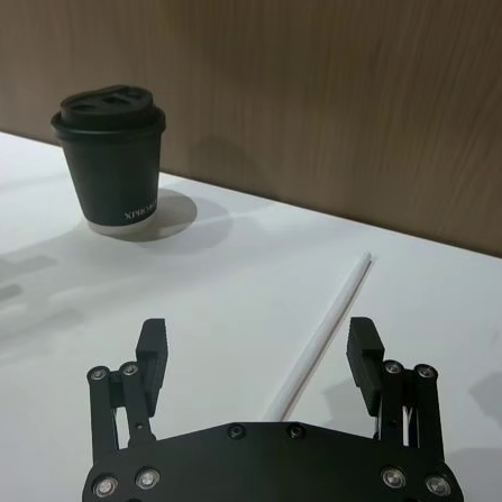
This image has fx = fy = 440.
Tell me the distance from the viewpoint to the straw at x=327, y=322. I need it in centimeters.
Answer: 30.2 cm
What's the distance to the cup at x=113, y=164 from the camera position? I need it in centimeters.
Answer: 33.2 cm
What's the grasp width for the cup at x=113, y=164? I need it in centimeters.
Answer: 7.6 cm
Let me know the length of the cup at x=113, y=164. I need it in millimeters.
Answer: 113 mm
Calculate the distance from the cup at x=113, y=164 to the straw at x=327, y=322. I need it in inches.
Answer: 7.6 in
